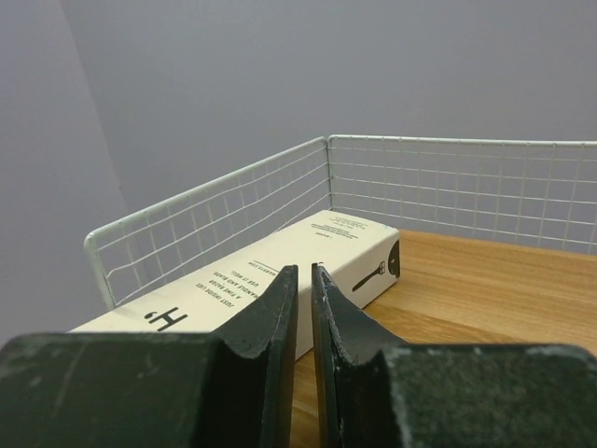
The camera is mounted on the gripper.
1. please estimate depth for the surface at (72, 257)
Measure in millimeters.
547 millimeters
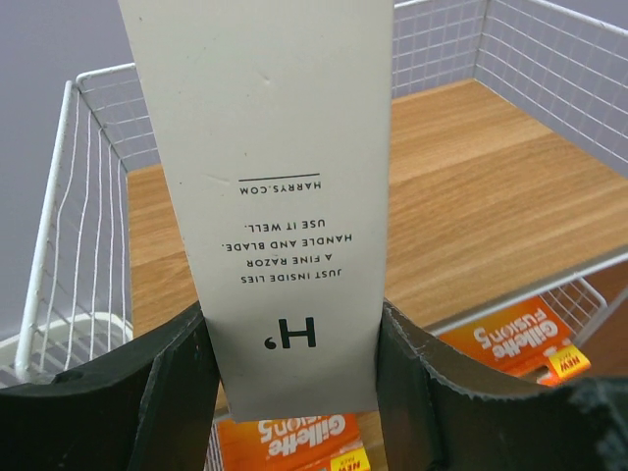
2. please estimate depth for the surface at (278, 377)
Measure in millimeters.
117 millimeters
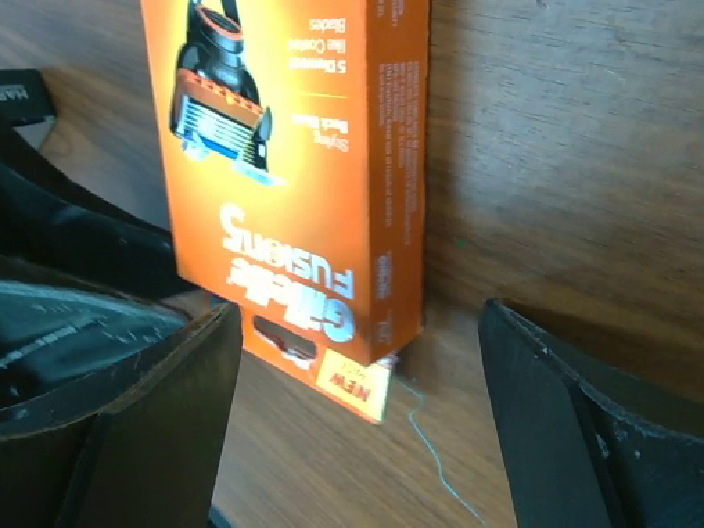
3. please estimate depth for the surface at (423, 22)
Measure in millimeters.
133 millimeters
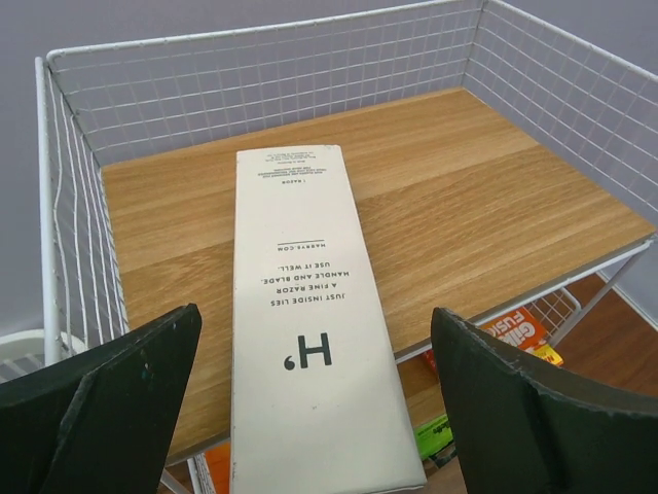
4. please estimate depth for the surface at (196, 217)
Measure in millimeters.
226 millimeters
